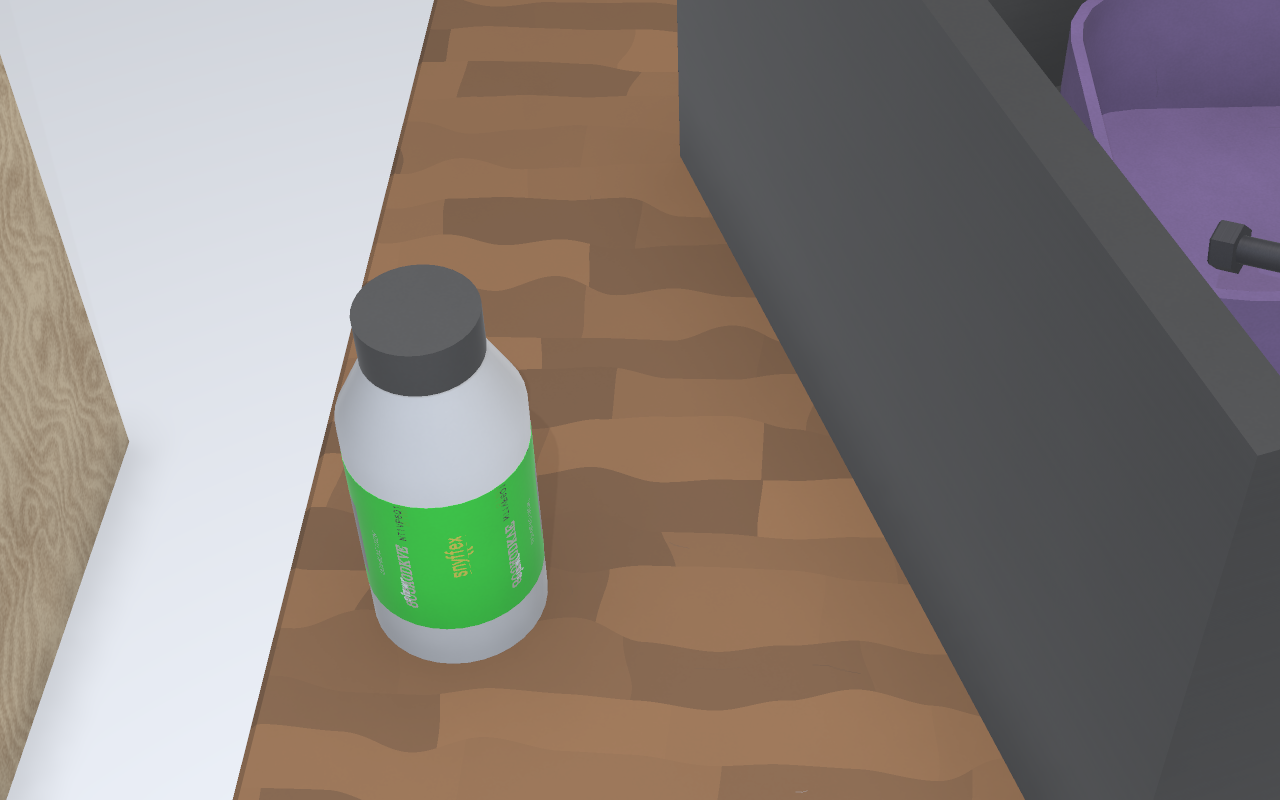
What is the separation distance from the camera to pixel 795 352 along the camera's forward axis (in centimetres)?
56.3

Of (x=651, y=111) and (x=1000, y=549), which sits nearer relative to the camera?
(x=1000, y=549)

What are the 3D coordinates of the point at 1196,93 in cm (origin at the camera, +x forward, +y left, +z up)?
(63.2, -18.2, 10.0)

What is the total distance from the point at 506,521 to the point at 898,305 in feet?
0.355

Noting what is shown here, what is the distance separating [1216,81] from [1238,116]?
0.047 ft

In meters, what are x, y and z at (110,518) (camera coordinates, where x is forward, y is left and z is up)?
(1.334, 0.365, -0.082)

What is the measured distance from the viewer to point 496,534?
469 millimetres

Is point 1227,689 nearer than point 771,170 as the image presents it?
Yes

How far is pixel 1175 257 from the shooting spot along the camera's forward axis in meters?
0.349

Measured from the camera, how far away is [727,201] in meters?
0.594

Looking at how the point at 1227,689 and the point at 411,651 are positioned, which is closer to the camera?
the point at 1227,689

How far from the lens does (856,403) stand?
0.518 meters

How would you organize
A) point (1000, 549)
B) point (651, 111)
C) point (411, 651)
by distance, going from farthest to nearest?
point (651, 111), point (411, 651), point (1000, 549)

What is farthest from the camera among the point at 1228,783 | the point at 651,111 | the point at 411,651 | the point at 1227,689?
the point at 651,111

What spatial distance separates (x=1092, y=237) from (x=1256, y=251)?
182mm

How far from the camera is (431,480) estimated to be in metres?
0.447

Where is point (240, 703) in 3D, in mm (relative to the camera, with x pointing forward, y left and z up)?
(1225, 253, -192)

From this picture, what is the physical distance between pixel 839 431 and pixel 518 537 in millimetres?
109

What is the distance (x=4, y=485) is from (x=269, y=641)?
0.200 metres

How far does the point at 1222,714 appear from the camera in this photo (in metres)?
0.376

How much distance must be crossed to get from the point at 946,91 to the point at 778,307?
170mm

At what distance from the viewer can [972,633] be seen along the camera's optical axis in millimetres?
474

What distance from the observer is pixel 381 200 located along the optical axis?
155.5 cm
